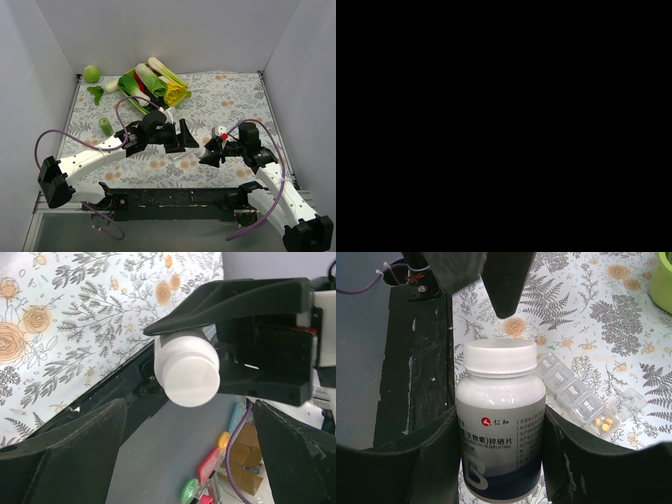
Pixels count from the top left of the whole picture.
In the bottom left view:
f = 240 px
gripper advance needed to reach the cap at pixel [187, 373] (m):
0.022
